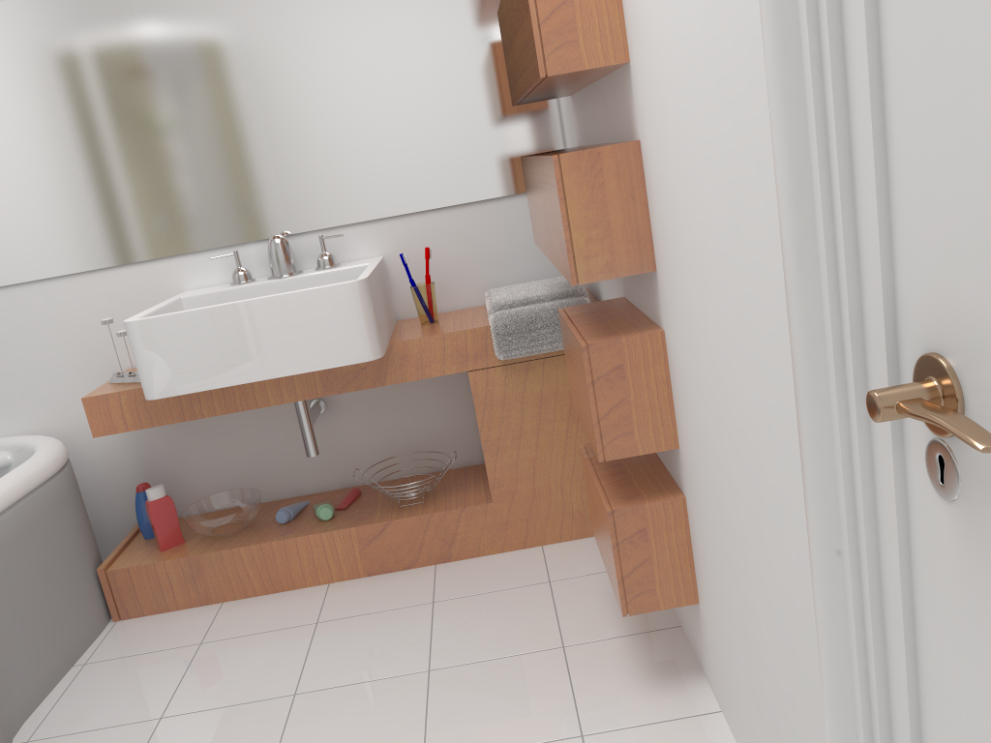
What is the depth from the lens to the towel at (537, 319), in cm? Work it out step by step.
Edges: (488, 318), (590, 300)
Actual size parallel to the image plane ≈ 31.6 cm
Size in pixels = sqrt((590 - 488)^2 + (318 - 300)^2) = 104 px
Focal length ≈ 860 px
Depth = focal length * actual size / size in pixels = 860 * 31.6 / 104 = 261.3 cm
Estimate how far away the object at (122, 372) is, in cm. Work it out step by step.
Edges: (112, 318), (121, 383)
Actual size parallel to the image plane ≈ 19.7 cm
Size in pixels = sqrt((121 - 112)^2 + (383 - 318)^2) = 66 px
Depth = focal length * actual size / size in pixels = 860 * 19.7 / 66 = 256.7 cm
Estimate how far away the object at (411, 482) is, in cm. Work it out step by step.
Edges: (353, 475), (456, 457)
Actual size parallel to the image plane ≈ 33.3 cm
Size in pixels = sqrt((456 - 353)^2 + (475 - 457)^2) = 105 px
Depth = focal length * actual size / size in pixels = 860 * 33.3 / 105 = 272.7 cm
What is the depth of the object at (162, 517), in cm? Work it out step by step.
Edges: (154, 486), (172, 547)
Actual size parallel to the image plane ≈ 20.0 cm
Size in pixels = sqrt((172 - 154)^2 + (547 - 486)^2) = 64 px
Depth = focal length * actual size / size in pixels = 860 * 20.0 / 64 = 268.8 cm
